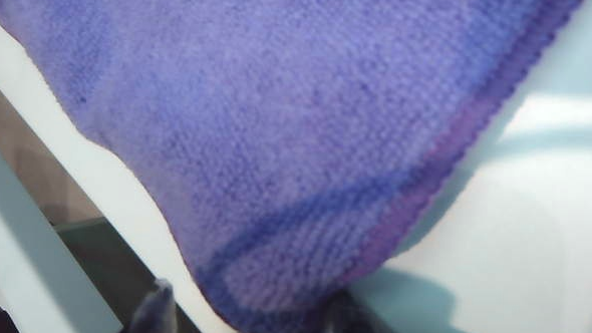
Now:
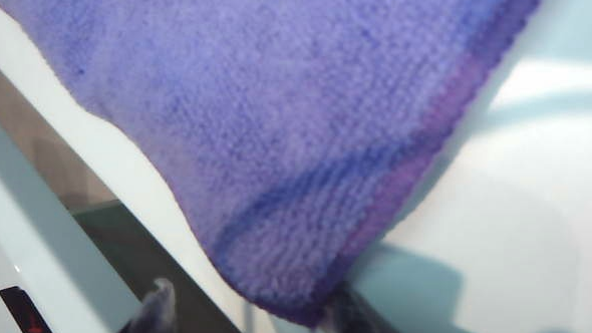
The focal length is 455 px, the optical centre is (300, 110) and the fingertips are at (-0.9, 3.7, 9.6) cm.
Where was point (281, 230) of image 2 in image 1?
[269, 273]
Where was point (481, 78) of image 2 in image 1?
[470, 138]
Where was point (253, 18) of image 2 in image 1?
[257, 62]
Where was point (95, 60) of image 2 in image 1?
[98, 90]
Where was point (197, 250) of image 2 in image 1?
[189, 284]
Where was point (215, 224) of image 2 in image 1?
[207, 261]
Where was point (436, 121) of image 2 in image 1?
[426, 177]
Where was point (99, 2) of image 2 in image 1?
[106, 33]
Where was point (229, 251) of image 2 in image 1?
[221, 288]
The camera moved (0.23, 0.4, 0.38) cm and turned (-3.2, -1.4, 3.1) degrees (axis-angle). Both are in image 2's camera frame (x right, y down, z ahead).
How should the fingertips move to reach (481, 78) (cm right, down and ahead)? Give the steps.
In image 1: (470, 138)
Lens distortion: small
With the camera's turn undone = (470, 138) rotated by (3.2, 1.4, -3.1) degrees = (483, 103)
Shift in y = 103 - 78 = 25 px
Pixels from centre = 103 - 110 = -7 px
Depth = (focal length × move down - pixels from centre × move ahead) / shift = (455 × 0.4 - (-7) × 0.38) / 25 = (182 - (-2.66)) / 25 = 184.66 / 25 = 7.4 cm
Right of the camera = (x - centre x) × depth / focal length = (481 - 300) × 7.4 / 455 = 2.9 cm
Down from the camera = (y - centre y) × depth / focal length = (78 - 110) × 7.4 / 455 = -0.5 cm
From the fingertips = (right, down, depth) - fingertips = (2.9, -0.5, 7.4) - (-0.9, 3.7, 9.6) = (3.8, -4.2, -2.2) cm
If I closed now, would that point be between the fingertips? no
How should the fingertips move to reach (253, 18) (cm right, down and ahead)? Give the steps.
In image 1: (257, 62)
Lens distortion: small
With the camera's turn undone = (257, 62) rotated by (3.2, 1.4, -3.1) degrees = (265, 38)
Shift in y = 38 - 18 = 20 px
Pixels from centre = 38 - 110 = -72 px
Depth = (focal length × move down - pixels from centre × move ahead) / shift = (455 × 0.4 - (-72) × 0.38) / 20 = (182 - (-27.36)) / 20 = 209.36 / 20 = 10.5 cm
Right of the camera = (x - centre x) × depth / focal length = (253 - 300) × 10.5 / 455 = -1.1 cm
Down from the camera = (y - centre y) × depth / focal length = (18 - 110) × 10.5 / 455 = -2.1 cm
From the fingertips = (right, down, depth) - fingertips = (-1.1, -2.1, 10.5) - (-0.9, 3.7, 9.6) = (-0.2, -5.8, 0.9) cm
If I closed now, would that point be between the fingertips? no
